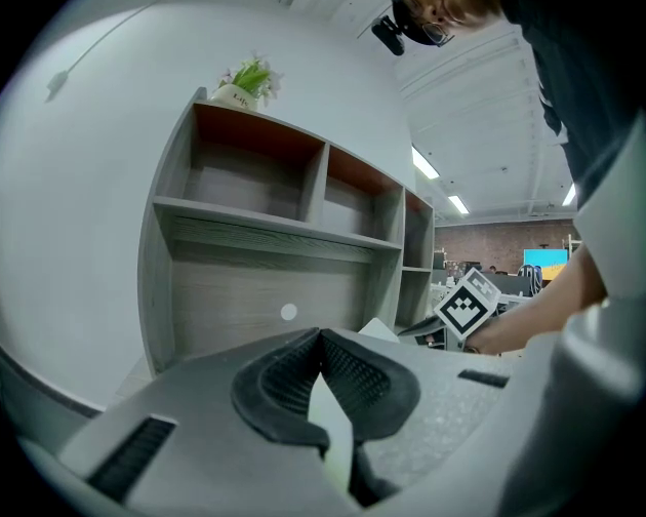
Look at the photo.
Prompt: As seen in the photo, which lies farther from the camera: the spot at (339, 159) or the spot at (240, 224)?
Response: The spot at (339, 159) is the more distant one.

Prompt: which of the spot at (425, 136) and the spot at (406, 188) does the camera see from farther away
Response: It's the spot at (425, 136).

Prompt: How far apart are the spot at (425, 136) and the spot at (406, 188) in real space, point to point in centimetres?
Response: Roughly 276.2 cm in a straight line.

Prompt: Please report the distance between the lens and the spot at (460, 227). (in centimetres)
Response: That's 423.8 cm.

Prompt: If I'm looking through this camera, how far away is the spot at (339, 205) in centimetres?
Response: The camera is 50.6 cm from the spot at (339, 205).

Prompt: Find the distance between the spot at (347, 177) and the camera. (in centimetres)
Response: Close to 47.5 cm.

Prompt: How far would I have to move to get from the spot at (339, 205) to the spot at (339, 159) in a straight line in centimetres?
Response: Best guess: 15.7 cm.

